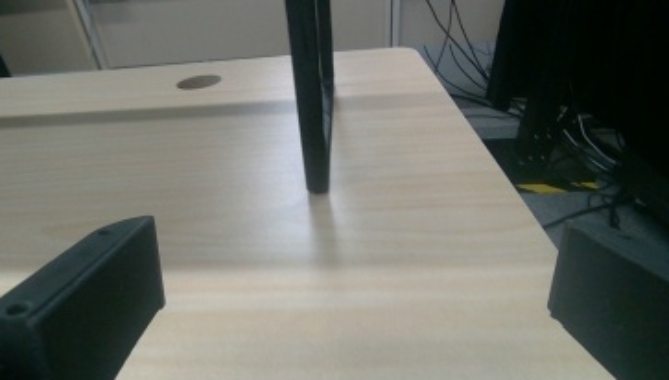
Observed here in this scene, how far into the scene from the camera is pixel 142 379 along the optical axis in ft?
0.414

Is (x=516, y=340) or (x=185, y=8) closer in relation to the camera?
(x=516, y=340)

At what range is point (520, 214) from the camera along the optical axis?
18.9 cm

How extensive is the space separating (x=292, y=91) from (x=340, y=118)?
7.7cm

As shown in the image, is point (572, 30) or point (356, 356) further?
point (572, 30)

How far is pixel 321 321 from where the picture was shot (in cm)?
14.4

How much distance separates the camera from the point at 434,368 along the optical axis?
12.6cm

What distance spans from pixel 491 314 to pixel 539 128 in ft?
4.285

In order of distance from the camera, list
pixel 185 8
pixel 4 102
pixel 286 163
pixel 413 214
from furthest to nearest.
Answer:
1. pixel 185 8
2. pixel 4 102
3. pixel 286 163
4. pixel 413 214

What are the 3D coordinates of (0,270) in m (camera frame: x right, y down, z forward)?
(-0.154, 0.037, 0.175)

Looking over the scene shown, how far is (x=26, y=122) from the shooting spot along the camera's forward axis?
13.18 inches

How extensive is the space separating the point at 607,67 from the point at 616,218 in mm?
468

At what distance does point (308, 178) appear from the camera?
21.2 centimetres

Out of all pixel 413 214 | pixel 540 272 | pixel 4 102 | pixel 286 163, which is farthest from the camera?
pixel 4 102

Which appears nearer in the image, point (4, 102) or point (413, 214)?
point (413, 214)

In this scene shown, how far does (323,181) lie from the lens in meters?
0.213

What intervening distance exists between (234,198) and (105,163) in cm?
11.0

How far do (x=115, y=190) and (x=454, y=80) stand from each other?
1652 millimetres

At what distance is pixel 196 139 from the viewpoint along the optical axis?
0.283 m

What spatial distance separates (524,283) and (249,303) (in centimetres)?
10.5

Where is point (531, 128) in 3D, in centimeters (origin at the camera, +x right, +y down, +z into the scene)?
(62.0, -19.4, 129.4)

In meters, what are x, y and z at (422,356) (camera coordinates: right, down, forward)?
(0.029, 0.054, 0.129)

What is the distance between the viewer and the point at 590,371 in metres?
0.123
